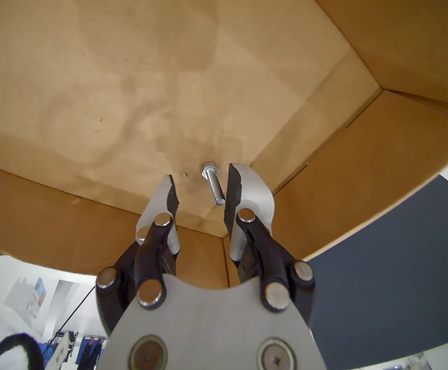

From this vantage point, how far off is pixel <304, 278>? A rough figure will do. Maybe 6 cm.
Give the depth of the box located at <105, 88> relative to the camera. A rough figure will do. Around 10 cm.
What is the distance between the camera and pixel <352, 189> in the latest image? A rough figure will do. That's 10 cm.
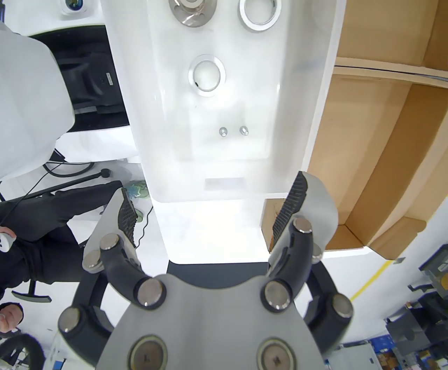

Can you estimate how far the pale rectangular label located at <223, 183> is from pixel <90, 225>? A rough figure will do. They're about 149 cm apart.
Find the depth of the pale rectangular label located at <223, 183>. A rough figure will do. It's 25 cm away.
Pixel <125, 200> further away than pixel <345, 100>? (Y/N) N
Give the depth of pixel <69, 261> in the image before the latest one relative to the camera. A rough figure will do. Roughly 11 cm.
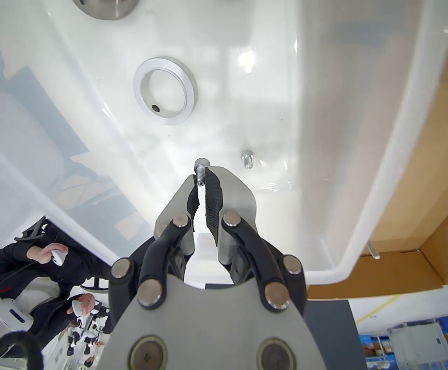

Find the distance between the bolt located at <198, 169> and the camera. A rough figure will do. Somewhere near 13 cm.
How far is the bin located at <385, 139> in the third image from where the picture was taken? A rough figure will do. That's 6 cm.
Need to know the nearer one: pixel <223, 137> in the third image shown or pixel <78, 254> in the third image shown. Going with pixel <223, 137> in the third image shown.
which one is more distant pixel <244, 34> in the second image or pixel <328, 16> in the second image I'd go with pixel <244, 34> in the second image.
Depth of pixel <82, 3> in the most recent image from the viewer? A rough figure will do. About 10 cm from the camera.
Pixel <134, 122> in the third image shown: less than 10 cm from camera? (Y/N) N
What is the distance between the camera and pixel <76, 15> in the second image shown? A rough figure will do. Approximately 41 cm.
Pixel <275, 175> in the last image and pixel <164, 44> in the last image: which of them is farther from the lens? Pixel <275, 175> in the last image is the farther one.
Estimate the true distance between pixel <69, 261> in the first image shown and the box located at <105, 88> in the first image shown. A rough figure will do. It comes to 12 cm.
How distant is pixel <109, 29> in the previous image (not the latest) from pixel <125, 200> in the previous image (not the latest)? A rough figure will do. Roughly 14 cm in a straight line.
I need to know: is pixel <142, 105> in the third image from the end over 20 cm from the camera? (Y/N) N
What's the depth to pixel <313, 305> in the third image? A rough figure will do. The depth is 75 cm.
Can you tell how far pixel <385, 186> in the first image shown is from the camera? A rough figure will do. 9 cm from the camera.
